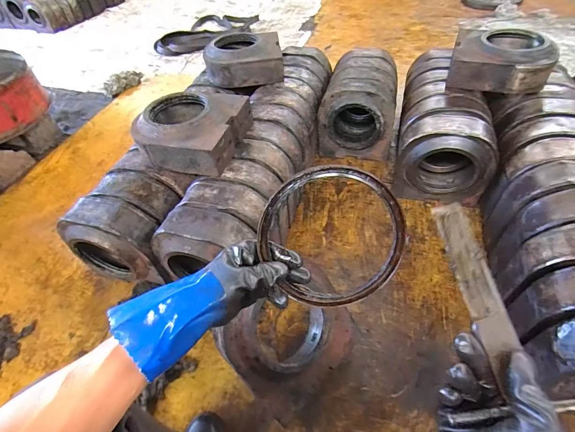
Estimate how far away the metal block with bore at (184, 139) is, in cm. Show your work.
Edge pixels: (130, 126), (250, 126)
Real size: about 36.2 cm
Size in pixels = 250 - 130 = 120 px
Focal length: about 320 px
Depth = focal length * real size / size in pixels = 320 * 36.2 / 120 = 96.5 cm
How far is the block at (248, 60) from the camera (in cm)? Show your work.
Edge pixels: (203, 59), (282, 59)
Real size: about 31.7 cm
Size in pixels = 282 - 203 = 79 px
Depth = focal length * real size / size in pixels = 320 * 31.7 / 79 = 128.4 cm
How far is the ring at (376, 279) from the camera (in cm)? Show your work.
Edge pixels: (257, 235), (406, 235)
Real size: about 20.1 cm
Size in pixels = 406 - 257 = 149 px
Depth = focal length * real size / size in pixels = 320 * 20.1 / 149 = 43.2 cm
